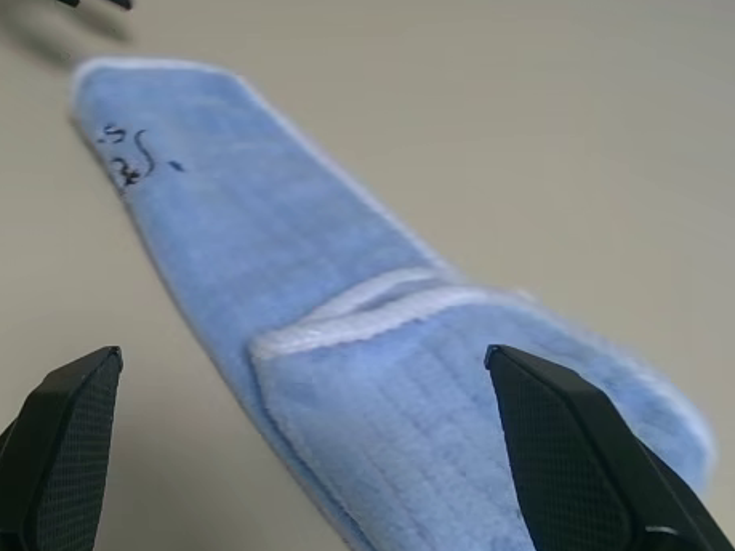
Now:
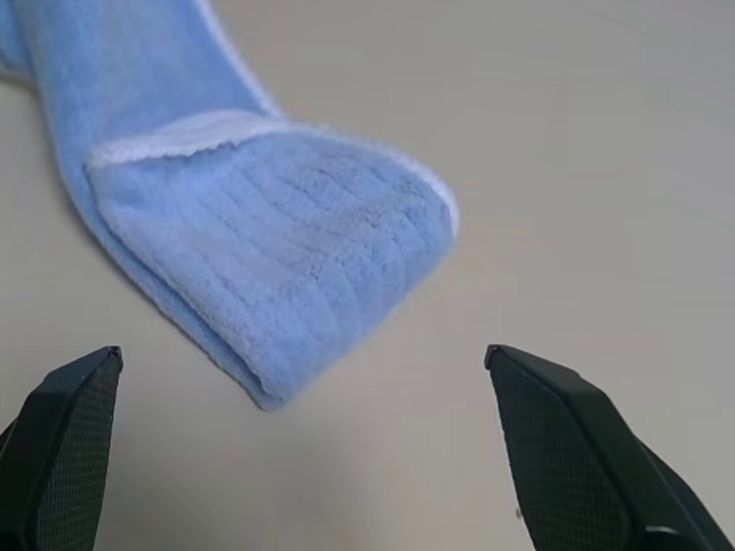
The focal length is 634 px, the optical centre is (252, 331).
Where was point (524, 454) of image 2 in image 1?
on the gripper
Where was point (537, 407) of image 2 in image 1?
on the gripper
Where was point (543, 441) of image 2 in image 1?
on the gripper
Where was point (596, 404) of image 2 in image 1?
on the gripper
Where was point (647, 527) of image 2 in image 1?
on the gripper
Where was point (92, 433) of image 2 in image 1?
on the gripper
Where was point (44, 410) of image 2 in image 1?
on the gripper
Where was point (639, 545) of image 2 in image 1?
on the gripper
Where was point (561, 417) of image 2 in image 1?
on the gripper
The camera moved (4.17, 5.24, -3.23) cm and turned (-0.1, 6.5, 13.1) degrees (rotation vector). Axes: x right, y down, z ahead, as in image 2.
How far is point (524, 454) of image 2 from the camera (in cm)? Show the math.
Match in image 1: it moves with the camera, so can't triangulate
Depth by eye ≈ 10.8 cm
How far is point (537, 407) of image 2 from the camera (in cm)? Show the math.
Match in image 1: it moves with the camera, so can't triangulate
Depth by eye ≈ 10.4 cm
